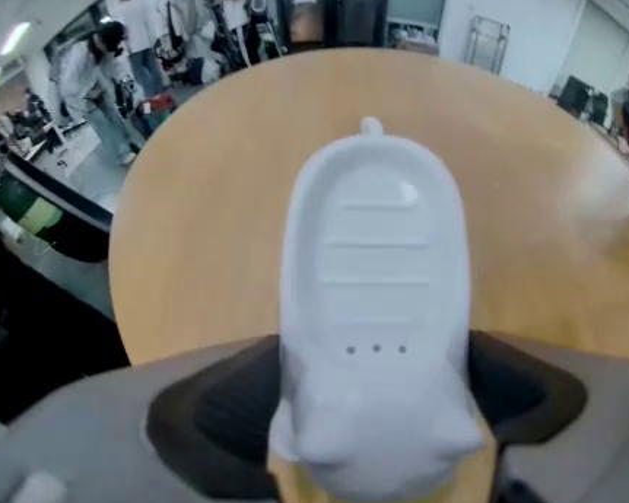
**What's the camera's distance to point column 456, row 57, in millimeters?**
~1569 millimeters.

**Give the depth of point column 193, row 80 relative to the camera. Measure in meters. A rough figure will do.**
~2.38 meters.

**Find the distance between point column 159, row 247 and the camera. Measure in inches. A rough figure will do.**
~9 inches.

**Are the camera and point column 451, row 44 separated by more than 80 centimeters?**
Yep.

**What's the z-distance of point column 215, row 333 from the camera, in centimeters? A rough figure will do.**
~17 centimeters.

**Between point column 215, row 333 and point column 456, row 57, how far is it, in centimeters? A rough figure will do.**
~307 centimeters.

